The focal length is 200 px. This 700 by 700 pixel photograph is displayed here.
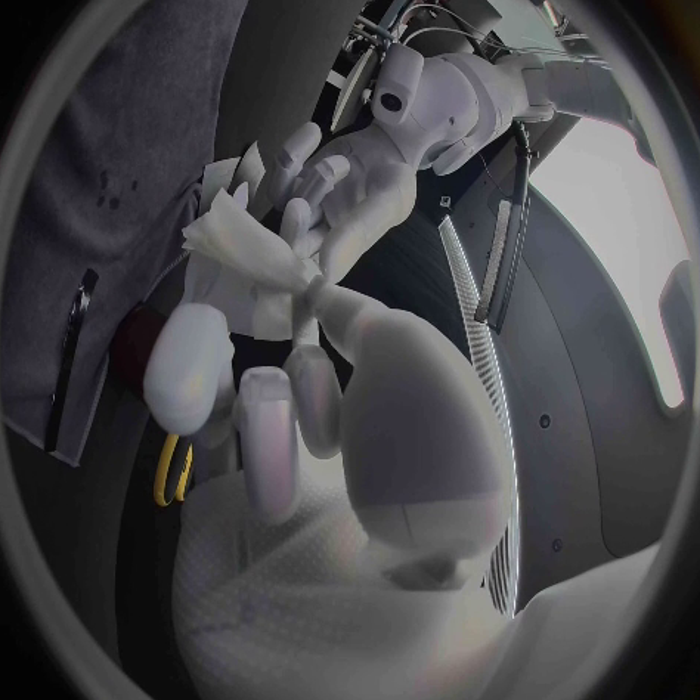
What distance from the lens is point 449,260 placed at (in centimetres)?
180.0

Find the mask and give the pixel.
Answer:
(247, 256)

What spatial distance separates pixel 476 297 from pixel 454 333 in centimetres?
35.2

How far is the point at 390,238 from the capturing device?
1430 millimetres

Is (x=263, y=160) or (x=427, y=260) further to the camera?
(x=427, y=260)

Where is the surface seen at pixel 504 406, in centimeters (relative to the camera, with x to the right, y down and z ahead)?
(100.4, 29.3, 104.5)

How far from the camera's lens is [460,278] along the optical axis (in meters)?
1.64

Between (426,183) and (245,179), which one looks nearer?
(245,179)

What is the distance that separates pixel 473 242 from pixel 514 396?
1.21 metres

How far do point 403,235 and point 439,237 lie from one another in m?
0.70

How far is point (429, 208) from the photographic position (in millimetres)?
1989

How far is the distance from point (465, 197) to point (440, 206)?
309mm

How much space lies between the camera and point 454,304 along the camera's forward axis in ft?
5.08

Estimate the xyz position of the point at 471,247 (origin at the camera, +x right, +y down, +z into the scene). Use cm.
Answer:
(117.0, -78.7, 160.6)

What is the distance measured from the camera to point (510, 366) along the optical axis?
1.10m

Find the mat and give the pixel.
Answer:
[114, 175]

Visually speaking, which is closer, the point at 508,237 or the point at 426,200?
the point at 508,237

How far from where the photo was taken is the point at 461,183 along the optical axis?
174.9 cm

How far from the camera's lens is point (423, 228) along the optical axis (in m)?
1.82
